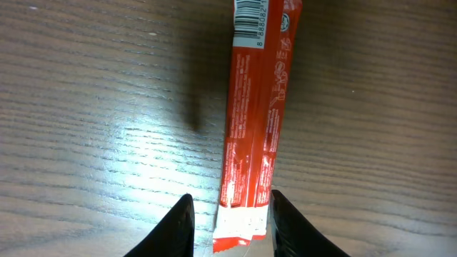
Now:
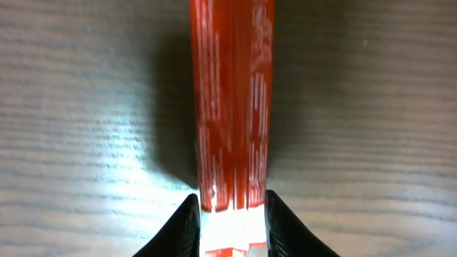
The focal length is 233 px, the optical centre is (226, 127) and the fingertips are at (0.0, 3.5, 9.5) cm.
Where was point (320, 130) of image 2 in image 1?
[315, 152]
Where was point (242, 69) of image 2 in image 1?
[263, 103]
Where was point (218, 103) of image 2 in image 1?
[243, 127]
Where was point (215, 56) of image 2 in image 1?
[246, 93]
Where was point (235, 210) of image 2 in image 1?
[245, 207]
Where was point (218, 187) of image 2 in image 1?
[235, 187]
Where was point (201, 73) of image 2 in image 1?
[235, 105]
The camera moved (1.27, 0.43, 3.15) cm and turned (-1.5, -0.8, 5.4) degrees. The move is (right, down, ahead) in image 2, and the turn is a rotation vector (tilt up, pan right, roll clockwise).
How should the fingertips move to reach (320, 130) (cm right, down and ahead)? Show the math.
Same point in image 1: (315, 152)
Lens distortion: small
Without the rotation = (315, 152) rotated by (1.5, 0.8, -5.4) degrees = (320, 137)
Shift in y = 137 - 130 = 7 px, too small to triangulate
Estimated depth ~ 10.2 cm
Right of the camera = (x - centre x) * depth / focal length = (320 - 226) * 10.2 / 233 = 4.1 cm
Down from the camera = (y - centre y) * depth / focal length = (130 - 127) * 10.2 / 233 = 0.1 cm
From the fingertips = (right, down, depth) - fingertips = (4.1, 0.1, 10.2) - (0.0, 3.5, 9.5) = (4.1, -3.4, 0.7) cm
Would closing now pinch that exact spot? no
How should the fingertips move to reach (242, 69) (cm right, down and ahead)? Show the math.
Same point in image 1: (263, 103)
Lens distortion: small
Without the rotation = (263, 103) rotated by (1.5, 0.8, -5.4) degrees = (264, 93)
Shift in y = 93 - 69 = 24 px
Pixels from centre = 93 - 127 = -34 px
Depth = (focal length * move down - pixels from centre * move ahead) / shift = (233 * 0.43 - (-34) * 3.15) / 24 = (100.19 - (-107.1)) / 24 = 207.29 / 24 = 8.6 cm
Right of the camera = (x - centre x) * depth / focal length = (242 - 226) * 8.6 / 233 = 0.6 cm
Down from the camera = (y - centre y) * depth / focal length = (69 - 127) * 8.6 / 233 = -2.1 cm
From the fingertips = (right, down, depth) - fingertips = (0.6, -2.1, 8.6) - (0.0, 3.5, 9.5) = (0.6, -5.6, -0.9) cm
Would closing now pinch that exact spot? no
